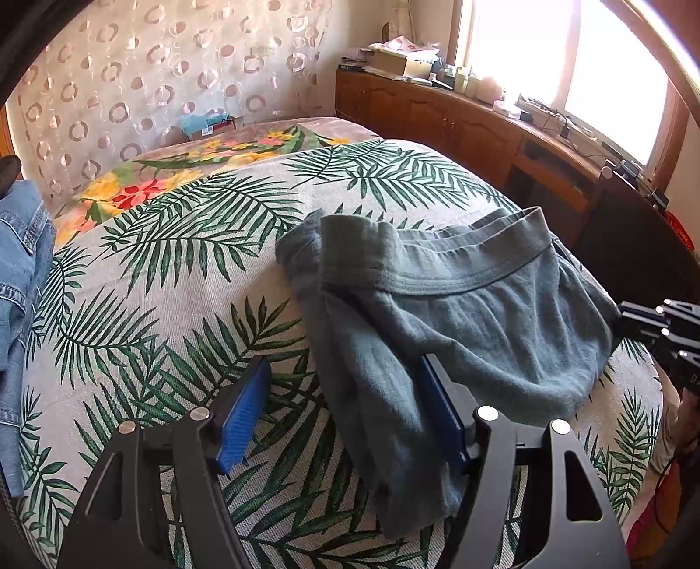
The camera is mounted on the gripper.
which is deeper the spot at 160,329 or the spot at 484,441 The spot at 160,329 is further.
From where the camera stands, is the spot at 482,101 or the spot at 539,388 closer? The spot at 539,388.
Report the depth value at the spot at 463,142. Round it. 106 centimetres or so.
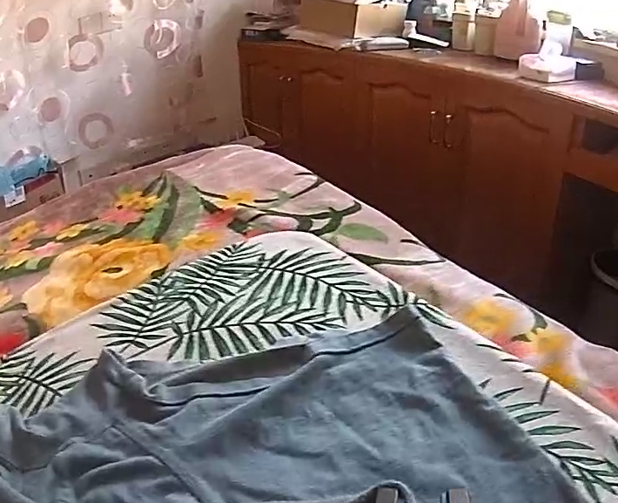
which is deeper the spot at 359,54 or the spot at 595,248 The spot at 359,54 is further.
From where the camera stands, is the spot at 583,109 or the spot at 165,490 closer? The spot at 165,490.
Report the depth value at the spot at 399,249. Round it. 97 centimetres or so.
